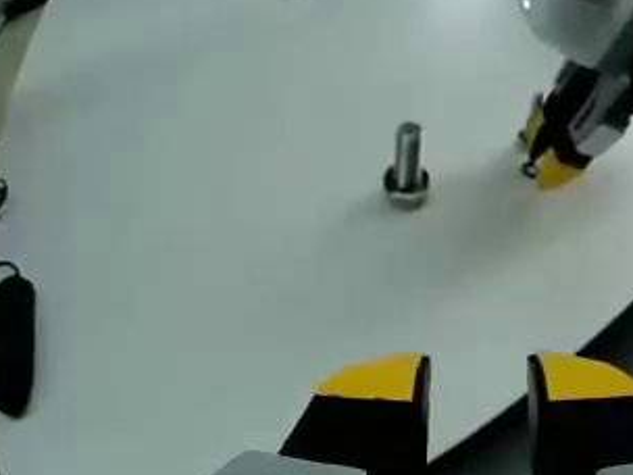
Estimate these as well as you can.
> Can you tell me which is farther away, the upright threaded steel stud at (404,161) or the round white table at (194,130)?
The round white table is further away.
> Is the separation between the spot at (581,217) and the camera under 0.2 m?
no
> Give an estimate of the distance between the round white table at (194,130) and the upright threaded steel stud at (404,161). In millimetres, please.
~219 mm
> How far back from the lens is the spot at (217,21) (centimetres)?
The camera is 54.0 cm from the spot at (217,21).
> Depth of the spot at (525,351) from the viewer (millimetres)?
251 mm from the camera.
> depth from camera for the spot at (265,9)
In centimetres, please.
It's 55.0 cm away.
